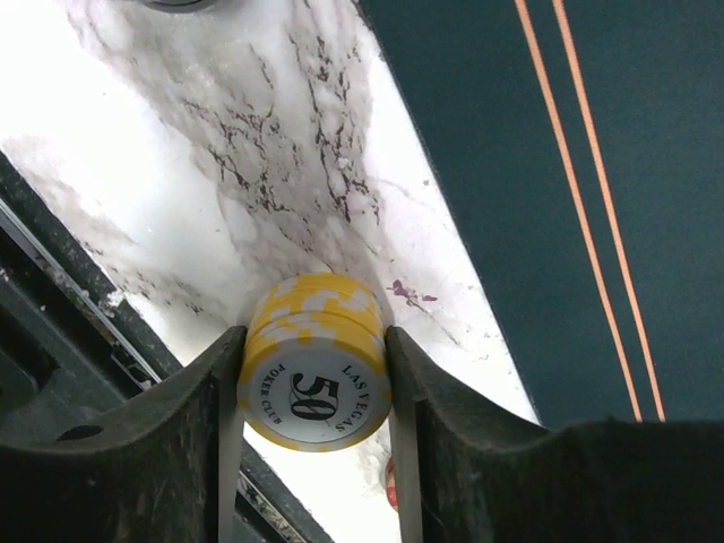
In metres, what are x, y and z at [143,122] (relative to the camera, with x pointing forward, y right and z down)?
(0.118, -0.054, -0.037)

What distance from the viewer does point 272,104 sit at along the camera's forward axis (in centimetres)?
11.7

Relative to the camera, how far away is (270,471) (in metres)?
0.184

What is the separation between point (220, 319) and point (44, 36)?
84 millimetres

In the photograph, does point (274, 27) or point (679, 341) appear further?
point (679, 341)

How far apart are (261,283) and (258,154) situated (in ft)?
0.125

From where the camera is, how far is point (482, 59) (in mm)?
114

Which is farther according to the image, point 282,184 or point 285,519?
point 285,519

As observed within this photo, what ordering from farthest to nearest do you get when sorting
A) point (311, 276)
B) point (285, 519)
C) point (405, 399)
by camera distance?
point (285, 519) → point (311, 276) → point (405, 399)

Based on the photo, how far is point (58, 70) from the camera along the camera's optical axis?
111 millimetres

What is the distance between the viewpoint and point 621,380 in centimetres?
16.5

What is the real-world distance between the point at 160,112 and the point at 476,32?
0.077m

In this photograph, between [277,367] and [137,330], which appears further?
[137,330]

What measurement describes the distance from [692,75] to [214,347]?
131 millimetres

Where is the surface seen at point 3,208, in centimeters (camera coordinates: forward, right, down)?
(13.1, -10.0, -1.8)

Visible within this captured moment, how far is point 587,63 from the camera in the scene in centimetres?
11.6

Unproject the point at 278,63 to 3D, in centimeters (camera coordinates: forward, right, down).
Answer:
(11.3, -1.9, -4.8)

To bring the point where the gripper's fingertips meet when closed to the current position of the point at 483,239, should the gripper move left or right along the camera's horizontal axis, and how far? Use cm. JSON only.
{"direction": "right", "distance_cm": 4.6}

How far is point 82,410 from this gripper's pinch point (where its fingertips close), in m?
0.090

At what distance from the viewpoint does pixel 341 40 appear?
0.365 ft

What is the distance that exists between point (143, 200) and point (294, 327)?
53 millimetres

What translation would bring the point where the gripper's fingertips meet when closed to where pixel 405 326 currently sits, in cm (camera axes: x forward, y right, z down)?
(0.2, 2.6, -0.3)

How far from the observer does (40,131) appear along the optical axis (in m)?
0.117

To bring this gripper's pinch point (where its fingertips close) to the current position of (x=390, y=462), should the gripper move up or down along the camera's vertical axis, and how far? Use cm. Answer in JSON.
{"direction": "down", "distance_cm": 1.8}

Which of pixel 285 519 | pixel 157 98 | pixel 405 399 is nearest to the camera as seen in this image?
pixel 405 399

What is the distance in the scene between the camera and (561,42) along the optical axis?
114mm

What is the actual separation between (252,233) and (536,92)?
8.0 cm
